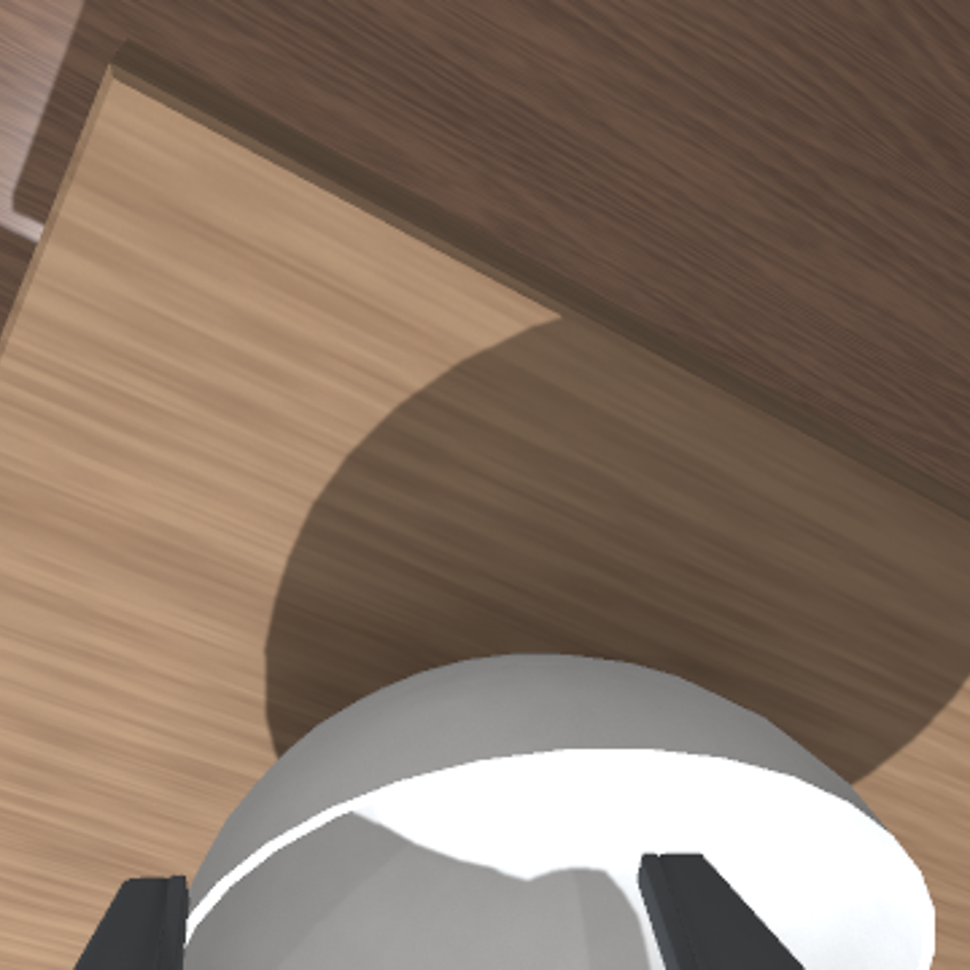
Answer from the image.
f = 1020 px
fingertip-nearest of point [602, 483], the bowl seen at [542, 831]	Point [602, 483].
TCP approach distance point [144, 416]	13 centimetres.
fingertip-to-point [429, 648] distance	15 centimetres.
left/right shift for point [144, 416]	Left by 5 centimetres.
